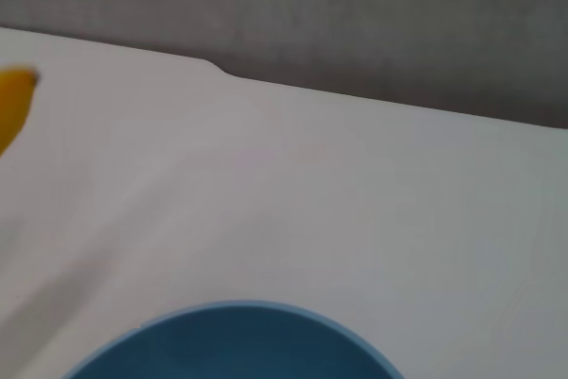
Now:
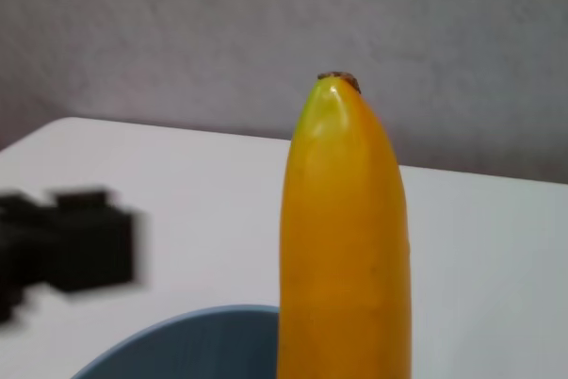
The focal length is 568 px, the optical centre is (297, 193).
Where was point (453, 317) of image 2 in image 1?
[340, 228]
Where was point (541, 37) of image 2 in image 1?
out of view
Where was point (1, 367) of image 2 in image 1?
out of view
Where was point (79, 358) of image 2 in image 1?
out of view
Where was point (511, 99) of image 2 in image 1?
[420, 27]
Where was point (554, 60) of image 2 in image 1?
out of view
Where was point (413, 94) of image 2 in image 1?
[327, 17]
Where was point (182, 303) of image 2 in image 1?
[70, 208]
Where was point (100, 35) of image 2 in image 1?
out of view
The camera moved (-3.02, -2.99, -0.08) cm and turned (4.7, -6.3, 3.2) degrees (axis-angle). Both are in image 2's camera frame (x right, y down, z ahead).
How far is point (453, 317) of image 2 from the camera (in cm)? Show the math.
Same point in image 1: (340, 228)
Lens distortion: small
With the camera's turn undone = (340, 228) rotated by (-4.7, 6.3, -3.2) degrees = (408, 272)
Disparity in x = 408 - 453 = -45 px
Pixels from centre = 408 - 297 = 111 px
Depth = (focal length × move right - pixels from centre × move ahead) / disparity = (568 × (-3.02) - 111 × (-0.08)) / (-45) = (-1715.36 - (-8.88)) / (-45) = -1706.48 / (-45) = 37.9 cm
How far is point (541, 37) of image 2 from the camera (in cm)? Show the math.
Same point in image 1: out of view, so can't triangulate
Depth ≈ 45.4 cm
